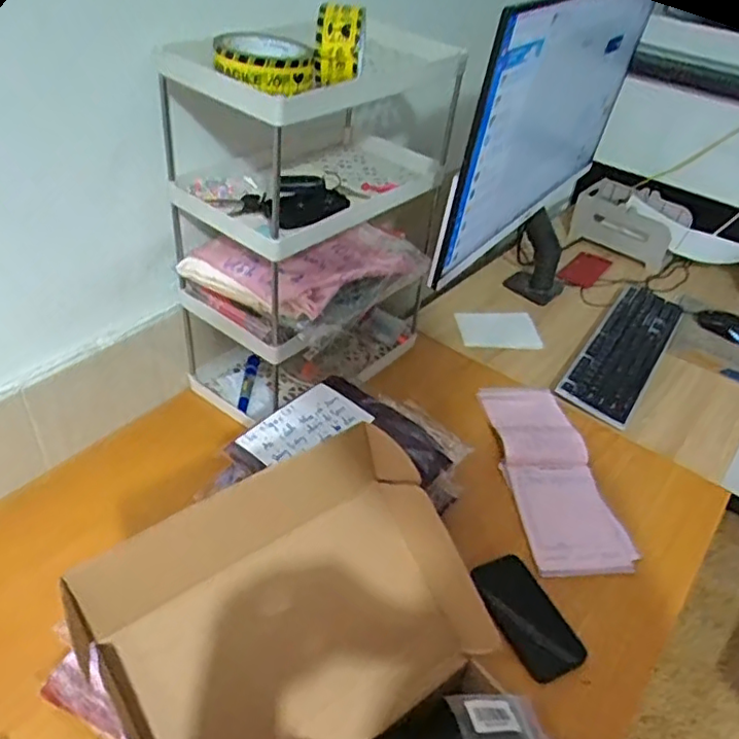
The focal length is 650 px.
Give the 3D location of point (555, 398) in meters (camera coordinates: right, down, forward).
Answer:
(0.299, 0.047, 1.039)

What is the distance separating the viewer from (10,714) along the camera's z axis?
0.644m

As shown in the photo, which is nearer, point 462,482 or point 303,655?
point 303,655

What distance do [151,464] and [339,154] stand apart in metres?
0.514

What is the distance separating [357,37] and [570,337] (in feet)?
2.611

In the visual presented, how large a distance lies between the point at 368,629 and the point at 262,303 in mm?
406

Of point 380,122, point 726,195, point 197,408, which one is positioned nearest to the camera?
point 197,408

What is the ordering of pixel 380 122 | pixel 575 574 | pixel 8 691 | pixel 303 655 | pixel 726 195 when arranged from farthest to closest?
1. pixel 726 195
2. pixel 380 122
3. pixel 575 574
4. pixel 8 691
5. pixel 303 655

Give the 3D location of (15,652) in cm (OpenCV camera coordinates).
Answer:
(-37.7, 30.1, 68.8)

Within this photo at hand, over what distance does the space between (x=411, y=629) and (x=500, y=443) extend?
39.7 centimetres

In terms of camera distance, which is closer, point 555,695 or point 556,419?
point 555,695

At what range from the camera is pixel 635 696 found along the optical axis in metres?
0.714

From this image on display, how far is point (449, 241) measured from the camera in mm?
823

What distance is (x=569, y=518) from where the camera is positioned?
2.850 feet

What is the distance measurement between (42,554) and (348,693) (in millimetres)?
417

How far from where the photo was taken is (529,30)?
2.851 ft

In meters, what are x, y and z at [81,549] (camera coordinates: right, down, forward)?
(-0.347, 0.217, 0.779)

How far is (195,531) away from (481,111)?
21.72 inches

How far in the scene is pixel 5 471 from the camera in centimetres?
81.3

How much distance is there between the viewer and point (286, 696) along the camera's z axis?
0.563 meters

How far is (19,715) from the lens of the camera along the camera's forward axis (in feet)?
2.113

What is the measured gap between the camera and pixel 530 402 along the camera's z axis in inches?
40.16

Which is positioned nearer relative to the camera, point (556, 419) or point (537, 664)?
point (537, 664)
